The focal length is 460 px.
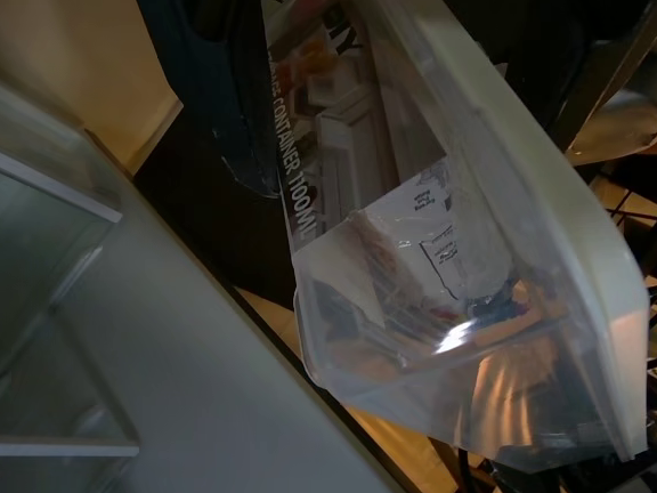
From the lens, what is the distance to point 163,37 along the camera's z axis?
0.217ft

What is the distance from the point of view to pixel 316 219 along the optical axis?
11.0 centimetres

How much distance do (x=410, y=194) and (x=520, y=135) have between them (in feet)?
0.082

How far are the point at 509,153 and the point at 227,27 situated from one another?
0.045m

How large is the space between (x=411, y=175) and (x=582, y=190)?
0.111 ft

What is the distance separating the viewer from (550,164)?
6.6cm

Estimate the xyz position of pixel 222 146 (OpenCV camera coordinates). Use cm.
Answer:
(-2.0, -1.9, 8.6)

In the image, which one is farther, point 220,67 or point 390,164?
point 390,164

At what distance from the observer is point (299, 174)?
116 millimetres

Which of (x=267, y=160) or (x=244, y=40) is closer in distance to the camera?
(x=244, y=40)

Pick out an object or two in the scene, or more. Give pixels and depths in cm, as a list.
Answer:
- tilted container (431, 252): 9.0 cm

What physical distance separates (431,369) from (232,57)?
0.234 feet

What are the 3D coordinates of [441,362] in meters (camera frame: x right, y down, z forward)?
(0.023, 0.024, 0.094)

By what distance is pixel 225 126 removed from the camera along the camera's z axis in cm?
8.0

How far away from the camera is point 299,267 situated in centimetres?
11.1

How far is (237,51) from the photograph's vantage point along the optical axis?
2.69 inches

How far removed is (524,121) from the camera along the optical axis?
0.229 ft
